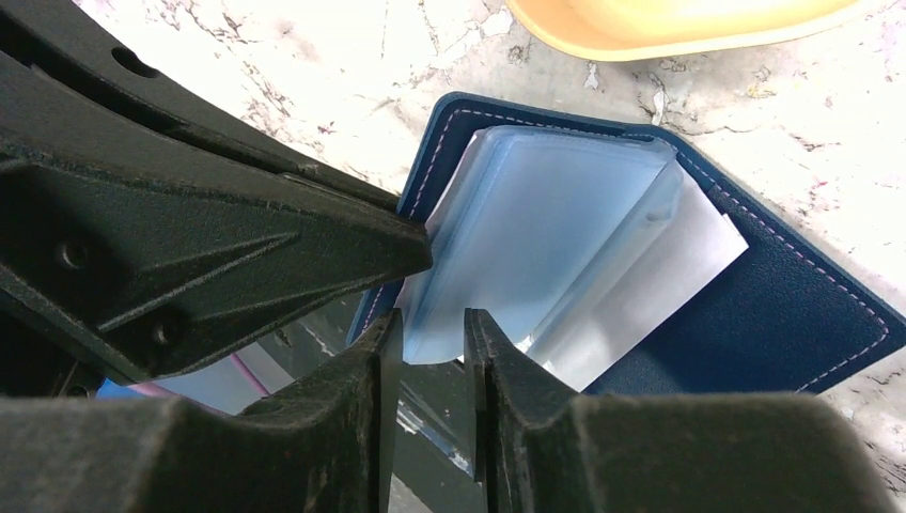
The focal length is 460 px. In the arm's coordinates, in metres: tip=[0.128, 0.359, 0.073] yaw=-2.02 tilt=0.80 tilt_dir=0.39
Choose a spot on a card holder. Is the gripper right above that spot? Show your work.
Card holder: at (784, 326)
Where the gripper would land: (435, 316)
Offset right in the image ≈ 0.091 m
Offset up in the image ≈ 0.000 m
Image right, in the arm's axes = (cos(yaw), sin(yaw)) = (cos(-2.02), sin(-2.02)) = (-0.434, -0.901)
Image up, in the arm's axes = (-sin(yaw), cos(yaw)) = (0.901, -0.434)
Move = offset right × image right + offset up × image up = 0.091 × (-0.434, -0.901) + 0.000 × (0.901, -0.434) = (-0.039, -0.082) m
Target = tip + move = (0.128, 0.359) + (-0.039, -0.082) = (0.089, 0.277) m
Distance to move = √((-0.039)² + (-0.082)²) = 0.091 m
Lined up (within 0.02 m)? 0.091 ≥ 0.02, so no
